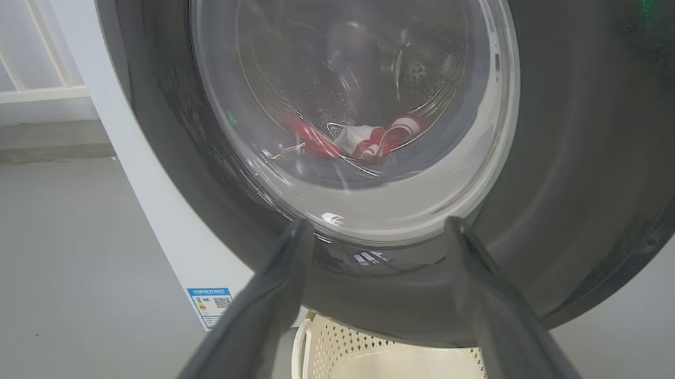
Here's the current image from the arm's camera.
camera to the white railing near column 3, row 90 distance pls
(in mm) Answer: The white railing near column 3, row 90 sits about 1103 mm away.
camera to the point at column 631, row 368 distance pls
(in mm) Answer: The point at column 631, row 368 sits about 471 mm away.
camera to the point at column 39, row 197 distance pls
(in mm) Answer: The point at column 39, row 197 sits about 1049 mm away.
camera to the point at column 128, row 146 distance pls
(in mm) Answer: The point at column 128, row 146 sits about 415 mm away.
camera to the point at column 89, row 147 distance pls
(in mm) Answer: The point at column 89, row 147 sits about 1128 mm away.
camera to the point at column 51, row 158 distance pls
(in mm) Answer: The point at column 51, row 158 sits about 1169 mm away.
